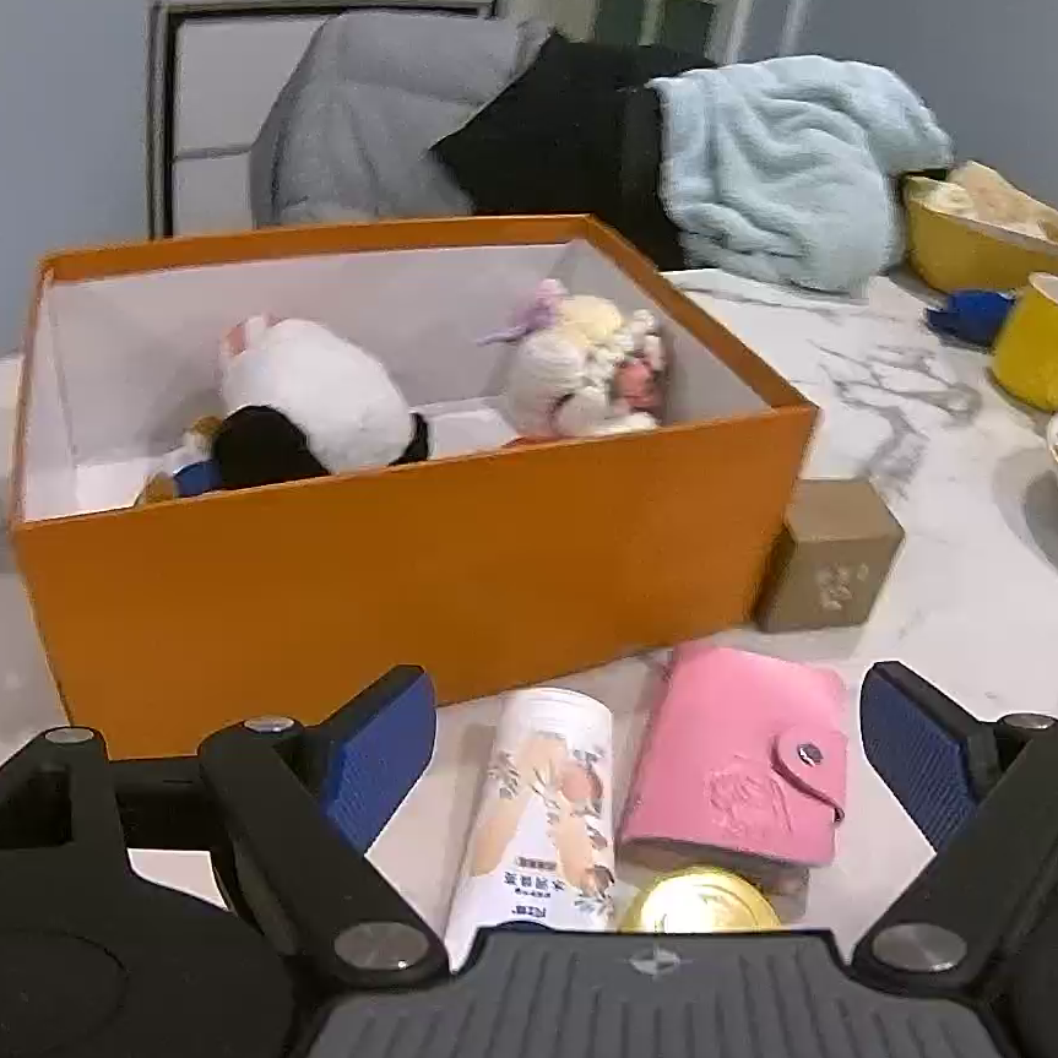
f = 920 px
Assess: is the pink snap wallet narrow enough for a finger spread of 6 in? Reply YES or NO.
YES.
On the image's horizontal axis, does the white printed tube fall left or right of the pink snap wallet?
Left.
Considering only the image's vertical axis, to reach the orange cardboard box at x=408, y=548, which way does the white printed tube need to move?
Up.
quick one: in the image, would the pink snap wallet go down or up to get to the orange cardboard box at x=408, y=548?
Up.
